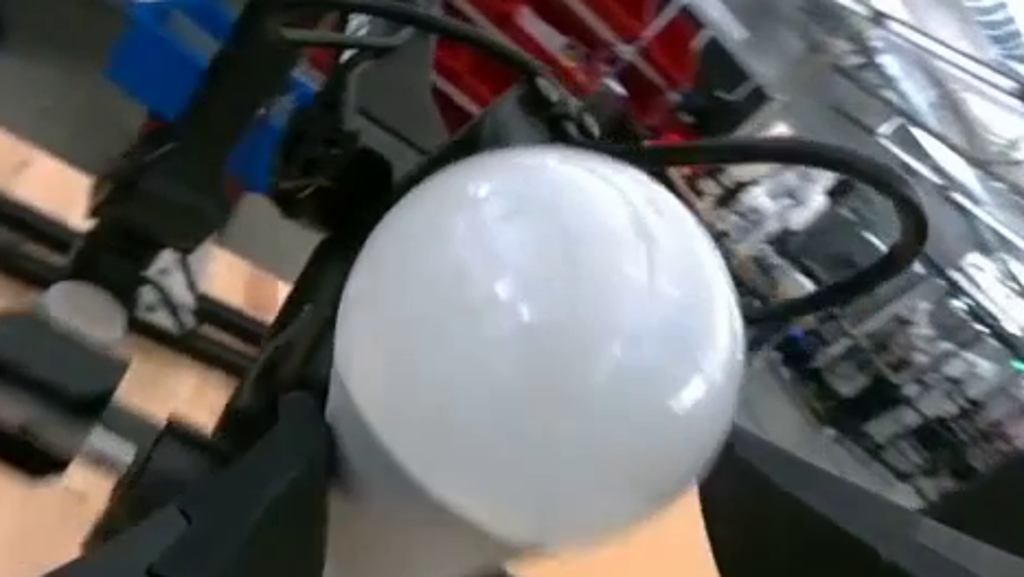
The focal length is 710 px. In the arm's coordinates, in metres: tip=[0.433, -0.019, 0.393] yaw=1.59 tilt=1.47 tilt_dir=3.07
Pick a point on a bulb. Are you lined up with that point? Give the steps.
Bulb: at (531, 347)
Going straight down, the gripper lands at: (526, 448)
Gap right in the image ≈ -0.016 m
Gap up in the image ≈ -0.012 m (measured in the arm's xy plane; from this camera angle, the point appears above the landing spot)
Image right, in the arm's axes = (cos(yaw), sin(yaw)) = (cos(1.59), sin(1.59)) = (-0.019, 1.000)
Image up, in the arm's axes = (-sin(yaw), cos(yaw)) = (-1.000, -0.019)
Move = gap right × image right + gap up × image up = -0.016 × (-0.019, 1.000) + (-0.012) × (-1.000, -0.019) = (0.012, -0.016) m
Target = tip + move = (0.433, -0.019) + (0.012, -0.016) = (0.445, -0.035) m
Distance to move = √(0.012² + (-0.016)²) = 0.02000 m
Lined up (within 0.02 m)? 0.02000 ≥ 0.02, so no
